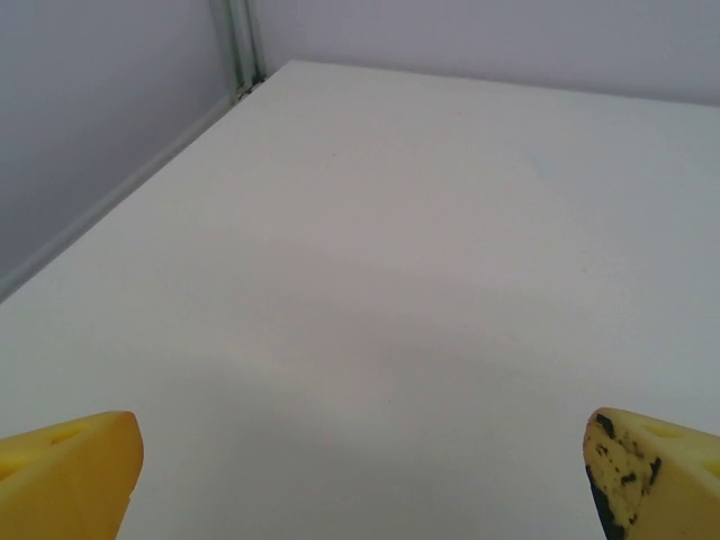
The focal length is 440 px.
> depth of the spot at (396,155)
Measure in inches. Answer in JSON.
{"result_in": 12.8}
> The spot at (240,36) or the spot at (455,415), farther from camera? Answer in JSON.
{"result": "spot at (240,36)"}
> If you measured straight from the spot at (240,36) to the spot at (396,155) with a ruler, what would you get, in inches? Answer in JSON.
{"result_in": 10.2}
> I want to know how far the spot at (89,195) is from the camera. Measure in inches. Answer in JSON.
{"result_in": 13.5}
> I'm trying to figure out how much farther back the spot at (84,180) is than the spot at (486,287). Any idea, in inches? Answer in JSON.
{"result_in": 4.1}
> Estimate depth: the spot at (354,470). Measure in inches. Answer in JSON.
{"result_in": 6.5}
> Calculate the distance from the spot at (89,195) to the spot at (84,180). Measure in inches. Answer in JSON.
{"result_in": 0.5}
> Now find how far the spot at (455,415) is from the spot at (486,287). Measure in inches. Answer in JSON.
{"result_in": 3.0}
